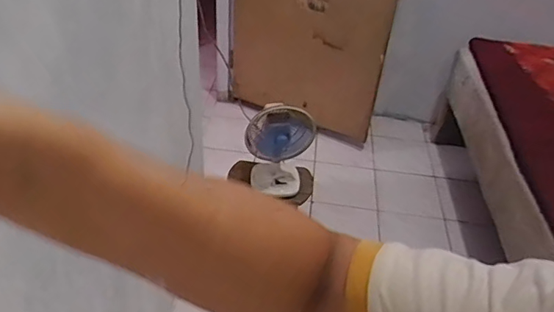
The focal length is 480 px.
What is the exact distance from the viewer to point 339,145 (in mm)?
2588

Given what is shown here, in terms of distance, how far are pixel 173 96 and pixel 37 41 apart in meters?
0.635

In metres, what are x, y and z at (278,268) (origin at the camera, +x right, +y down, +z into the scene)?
(0.001, 0.076, 0.321)

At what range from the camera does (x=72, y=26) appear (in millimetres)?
785

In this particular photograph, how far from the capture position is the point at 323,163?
2307mm

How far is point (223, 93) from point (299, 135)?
1388 millimetres

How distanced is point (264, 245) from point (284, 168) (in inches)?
53.55

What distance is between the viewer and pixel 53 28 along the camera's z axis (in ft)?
2.378

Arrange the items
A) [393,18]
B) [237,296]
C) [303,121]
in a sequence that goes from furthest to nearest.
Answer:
[393,18] → [303,121] → [237,296]

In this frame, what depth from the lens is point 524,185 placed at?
1.542 metres

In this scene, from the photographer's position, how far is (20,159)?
225 millimetres

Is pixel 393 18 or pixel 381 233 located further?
pixel 381 233

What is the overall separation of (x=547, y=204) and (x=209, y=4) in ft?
6.131

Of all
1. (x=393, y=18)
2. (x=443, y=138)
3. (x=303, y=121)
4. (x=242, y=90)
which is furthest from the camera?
(x=242, y=90)

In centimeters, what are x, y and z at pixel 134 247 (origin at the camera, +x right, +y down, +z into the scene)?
(-8.4, 5.4, 28.2)

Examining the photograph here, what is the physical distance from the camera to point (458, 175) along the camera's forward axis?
7.573 feet

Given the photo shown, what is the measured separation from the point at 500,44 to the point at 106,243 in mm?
2355

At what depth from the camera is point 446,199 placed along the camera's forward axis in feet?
7.326

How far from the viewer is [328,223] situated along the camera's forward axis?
2224 millimetres

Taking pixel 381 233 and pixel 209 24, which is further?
pixel 209 24

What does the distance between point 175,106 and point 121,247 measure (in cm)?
108.9

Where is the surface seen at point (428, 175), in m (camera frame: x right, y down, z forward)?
(0.744, 0.096, 2.351)
